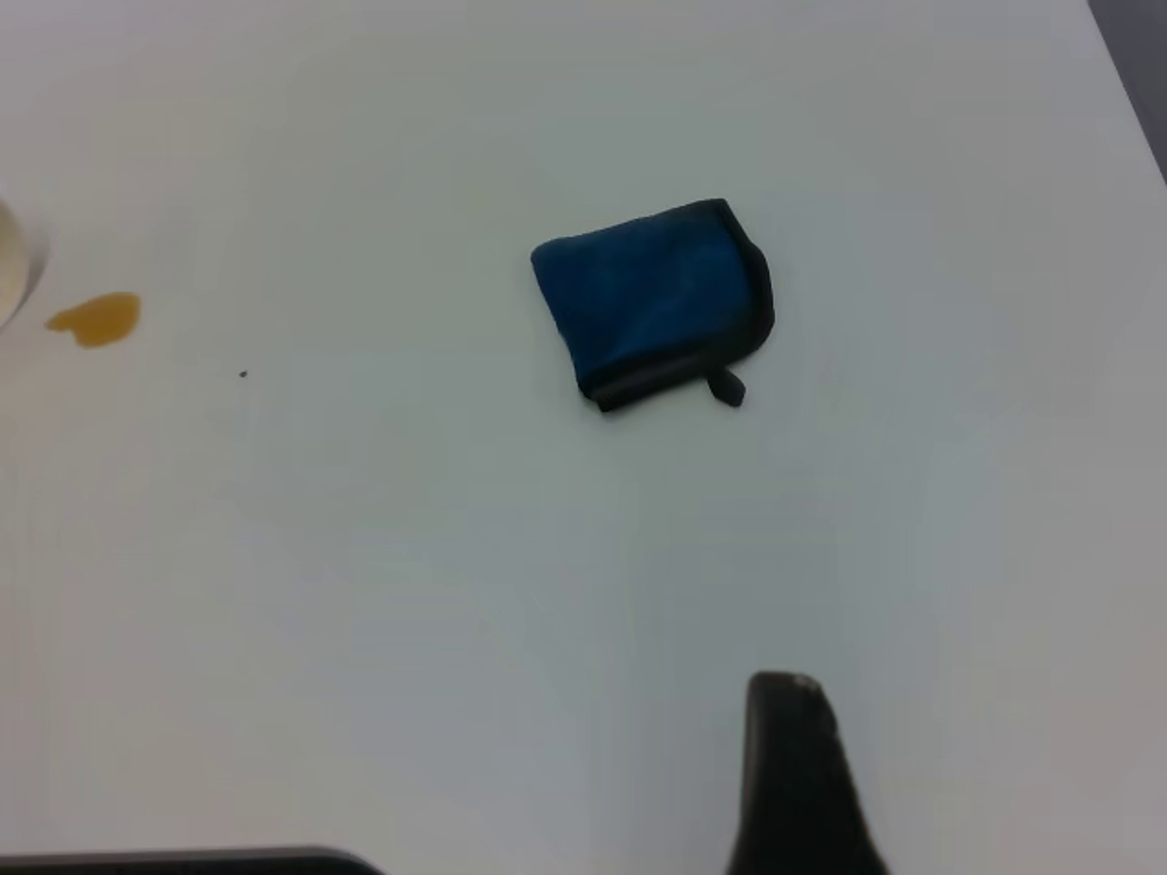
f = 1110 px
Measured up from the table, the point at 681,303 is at 2 cm.
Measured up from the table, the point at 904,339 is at 0 cm.
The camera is 47 cm above the table.
